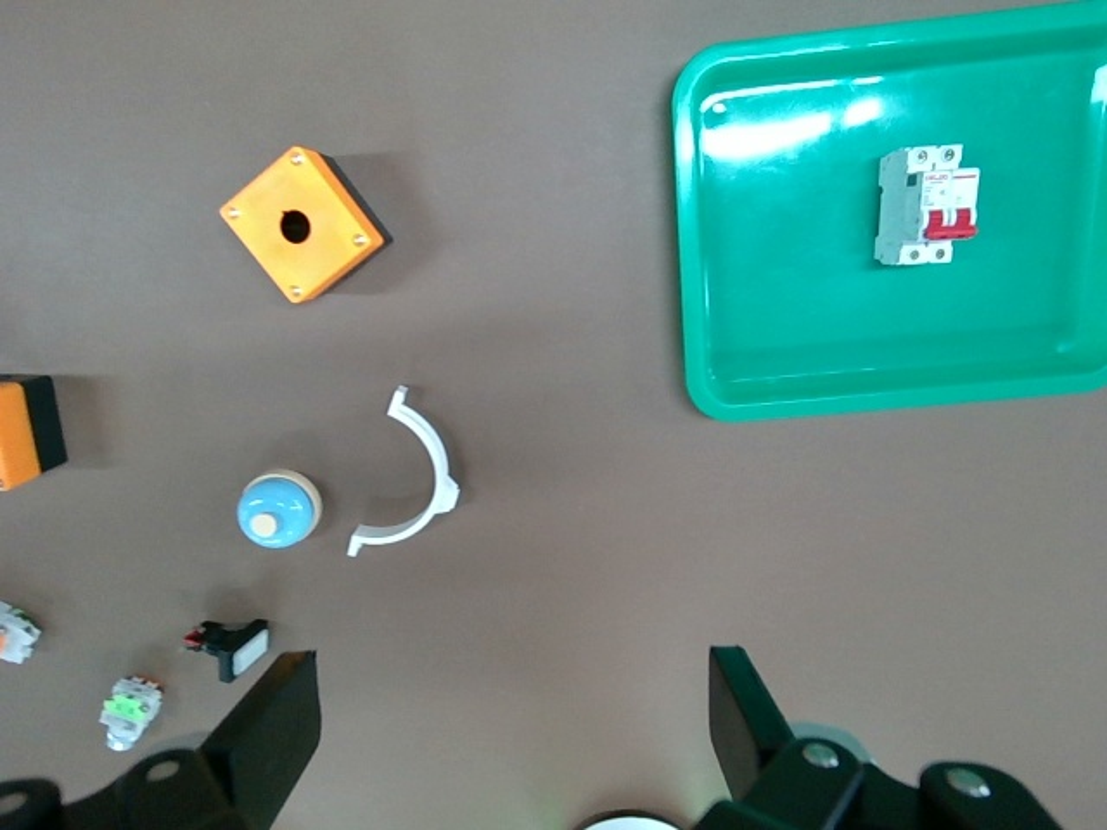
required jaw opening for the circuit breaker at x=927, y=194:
63 mm
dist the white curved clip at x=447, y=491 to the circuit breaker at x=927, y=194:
406 mm
